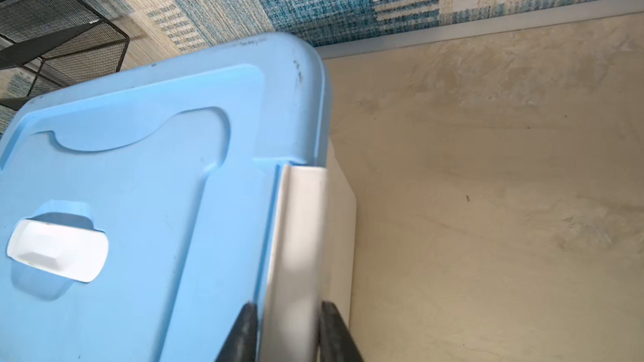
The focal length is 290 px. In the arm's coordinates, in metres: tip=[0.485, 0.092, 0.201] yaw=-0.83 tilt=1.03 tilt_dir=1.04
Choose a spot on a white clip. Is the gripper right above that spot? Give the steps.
White clip: at (298, 240)
Spot straight below the gripper: (286, 324)
Gap right in the image ≈ 0.008 m
Gap up in the image ≈ 0.024 m
Image right, in the arm's axes = (cos(yaw), sin(yaw)) = (cos(-0.83), sin(-0.83)) = (0.675, -0.738)
Image up, in the arm's axes = (-sin(yaw), cos(yaw)) = (0.738, 0.675)
Move = gap right * image right + gap up * image up = 0.008 * (0.675, -0.738) + 0.024 * (0.738, 0.675) = (0.023, 0.010) m
Goal = tip + move = (0.485, 0.092) + (0.023, 0.010) = (0.508, 0.102) m
Length of the move = sqrt(0.023^2 + 0.010^2) = 0.025 m
Lined up (within 0.02 m)? 0.025 >= 0.02, so no
